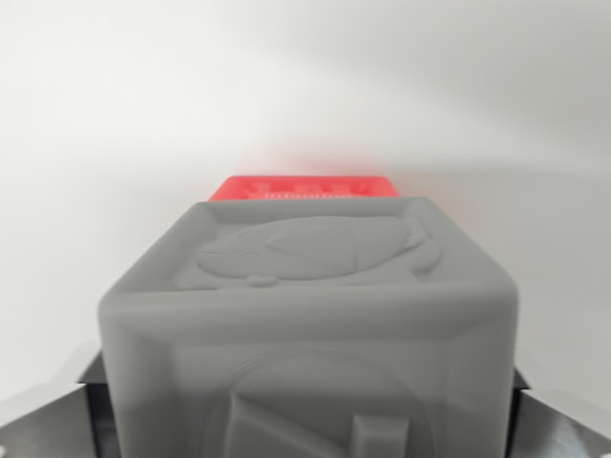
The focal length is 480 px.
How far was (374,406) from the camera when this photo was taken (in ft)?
0.24

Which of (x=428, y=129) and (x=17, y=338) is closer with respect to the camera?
(x=428, y=129)

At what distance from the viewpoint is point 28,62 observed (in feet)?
0.49

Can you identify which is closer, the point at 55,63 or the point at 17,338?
the point at 55,63

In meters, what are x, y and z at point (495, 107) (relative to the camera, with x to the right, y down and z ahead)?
(0.057, -0.039, 0.153)

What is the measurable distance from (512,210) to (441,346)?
10.6 centimetres

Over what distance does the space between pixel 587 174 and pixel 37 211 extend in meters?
0.18

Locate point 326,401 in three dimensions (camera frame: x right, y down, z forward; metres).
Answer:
(0.002, 0.026, 0.073)

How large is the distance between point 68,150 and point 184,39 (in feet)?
0.17

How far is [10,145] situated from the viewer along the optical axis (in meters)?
0.16

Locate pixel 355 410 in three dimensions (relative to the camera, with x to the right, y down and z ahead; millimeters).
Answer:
(6, 27, 73)

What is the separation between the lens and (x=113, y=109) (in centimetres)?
15.4

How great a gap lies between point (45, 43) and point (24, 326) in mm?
98

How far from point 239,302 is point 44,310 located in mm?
137

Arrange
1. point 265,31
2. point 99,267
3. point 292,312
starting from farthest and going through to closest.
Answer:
1. point 99,267
2. point 265,31
3. point 292,312

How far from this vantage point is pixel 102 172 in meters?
0.16

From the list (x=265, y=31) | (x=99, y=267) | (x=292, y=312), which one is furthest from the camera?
(x=99, y=267)

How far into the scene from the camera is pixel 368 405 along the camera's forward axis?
7.3 centimetres

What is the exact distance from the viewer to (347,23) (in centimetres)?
14.6

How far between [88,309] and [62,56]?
0.279 ft

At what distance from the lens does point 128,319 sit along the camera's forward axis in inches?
2.65

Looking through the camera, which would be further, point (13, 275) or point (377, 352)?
point (13, 275)

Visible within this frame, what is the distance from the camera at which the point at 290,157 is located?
15.7 cm
